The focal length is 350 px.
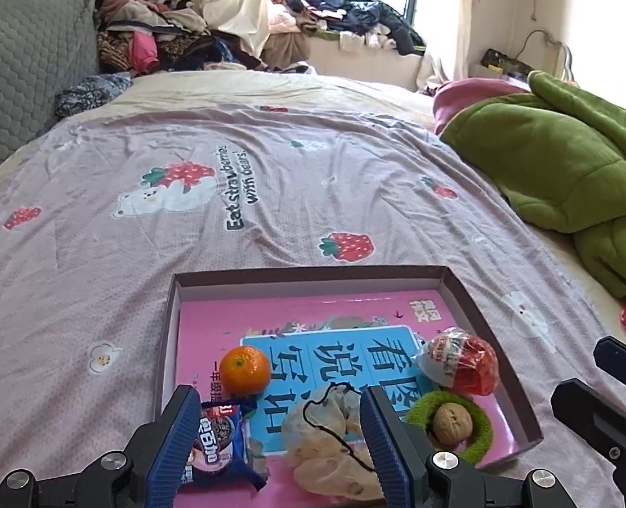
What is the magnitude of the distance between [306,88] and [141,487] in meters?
1.31

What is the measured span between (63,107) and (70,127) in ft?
1.04

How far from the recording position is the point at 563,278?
1.512ft

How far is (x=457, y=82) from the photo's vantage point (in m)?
0.77

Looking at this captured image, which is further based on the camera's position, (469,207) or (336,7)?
(336,7)

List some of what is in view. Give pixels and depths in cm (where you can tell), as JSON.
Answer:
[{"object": "shallow box", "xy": [446, 311], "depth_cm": 36.2}, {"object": "mesh pouch", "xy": [329, 440]}, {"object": "red-white egg", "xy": [461, 362], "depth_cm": 25.5}, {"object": "walnut", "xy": [454, 423], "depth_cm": 22.7}, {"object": "green ring", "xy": [481, 432]}, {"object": "tangerine", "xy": [245, 370], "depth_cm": 24.3}]

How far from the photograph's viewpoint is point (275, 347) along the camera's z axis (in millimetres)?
300

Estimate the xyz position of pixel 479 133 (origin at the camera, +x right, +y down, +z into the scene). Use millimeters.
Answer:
(387, -290, 712)

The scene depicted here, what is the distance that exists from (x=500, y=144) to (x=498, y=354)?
572 mm

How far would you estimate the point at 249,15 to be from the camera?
189.7 cm

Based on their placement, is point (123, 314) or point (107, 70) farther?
point (107, 70)

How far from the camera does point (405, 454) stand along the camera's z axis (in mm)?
76

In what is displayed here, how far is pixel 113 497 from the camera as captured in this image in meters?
0.05

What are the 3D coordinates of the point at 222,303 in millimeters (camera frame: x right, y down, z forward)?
(-90, 48, 332)

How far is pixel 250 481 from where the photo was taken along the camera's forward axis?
0.19 meters

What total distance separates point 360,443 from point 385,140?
70.0 centimetres

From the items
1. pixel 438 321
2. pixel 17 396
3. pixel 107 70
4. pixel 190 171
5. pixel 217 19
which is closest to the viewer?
pixel 17 396

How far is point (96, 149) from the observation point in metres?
0.58
